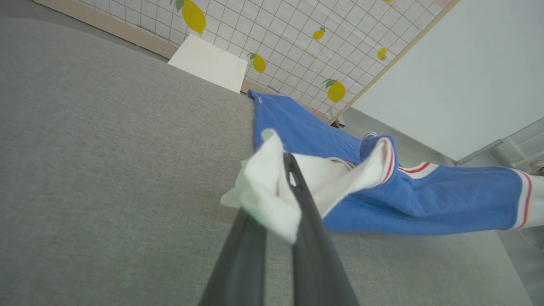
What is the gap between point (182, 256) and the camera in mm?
166

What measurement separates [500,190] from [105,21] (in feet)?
3.599

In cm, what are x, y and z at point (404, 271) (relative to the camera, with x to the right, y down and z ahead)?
(17.7, 16.8, 26.5)

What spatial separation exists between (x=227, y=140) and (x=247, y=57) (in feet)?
2.014

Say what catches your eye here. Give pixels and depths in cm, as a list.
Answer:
- lemon panel (297, 38): 70.9 cm

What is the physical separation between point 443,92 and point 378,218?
117.8 cm

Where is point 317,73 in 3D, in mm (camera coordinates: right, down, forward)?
(181, -280, 809)

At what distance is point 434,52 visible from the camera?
0.900 m

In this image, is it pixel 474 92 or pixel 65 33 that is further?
pixel 474 92

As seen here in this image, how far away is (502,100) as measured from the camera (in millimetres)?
1063

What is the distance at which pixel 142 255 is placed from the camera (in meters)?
0.155

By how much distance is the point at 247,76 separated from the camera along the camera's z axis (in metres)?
0.838

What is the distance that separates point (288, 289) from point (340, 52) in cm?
75.9

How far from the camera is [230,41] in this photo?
2.404ft

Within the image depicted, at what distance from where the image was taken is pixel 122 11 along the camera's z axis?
2.211ft

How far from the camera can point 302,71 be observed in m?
0.804

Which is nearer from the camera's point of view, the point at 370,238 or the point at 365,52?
the point at 370,238

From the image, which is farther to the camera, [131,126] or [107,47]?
[107,47]
